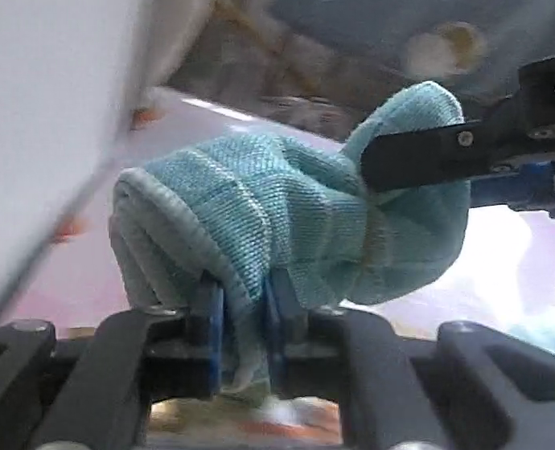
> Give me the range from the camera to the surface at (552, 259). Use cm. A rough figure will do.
57cm
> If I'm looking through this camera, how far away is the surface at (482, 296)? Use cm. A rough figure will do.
50cm
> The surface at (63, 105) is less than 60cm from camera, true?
Yes
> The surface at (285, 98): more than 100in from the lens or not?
No
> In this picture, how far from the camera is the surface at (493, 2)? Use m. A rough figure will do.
1.32m
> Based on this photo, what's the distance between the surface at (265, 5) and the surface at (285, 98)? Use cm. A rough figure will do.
27cm
